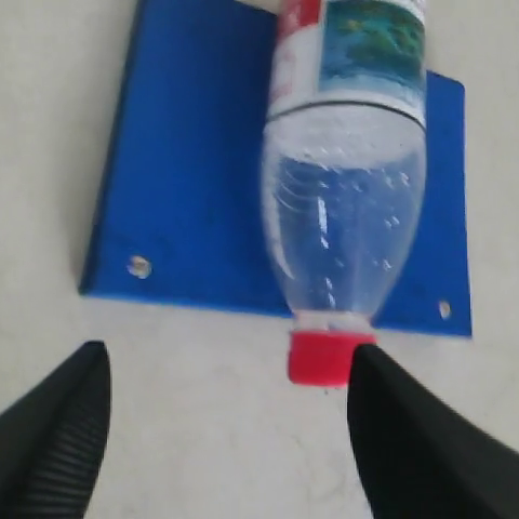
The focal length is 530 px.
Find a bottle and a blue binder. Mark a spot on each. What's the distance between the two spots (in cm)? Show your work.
Bottle: pixel (344, 172), depth ≈ 19.2 cm
Blue binder: pixel (178, 205), depth ≈ 21.9 cm
Offset across the image ≈ 6.4 cm
Depth offset = 21.9 - 19.2 = 2.7 cm
Total distance = sqrt(offset across the image^2 + depth offset^2) = sqrt(6.4^2 + 2.7^2) = 6.9 cm
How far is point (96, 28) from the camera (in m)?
0.240
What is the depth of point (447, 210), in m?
0.281
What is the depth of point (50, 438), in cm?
7.7
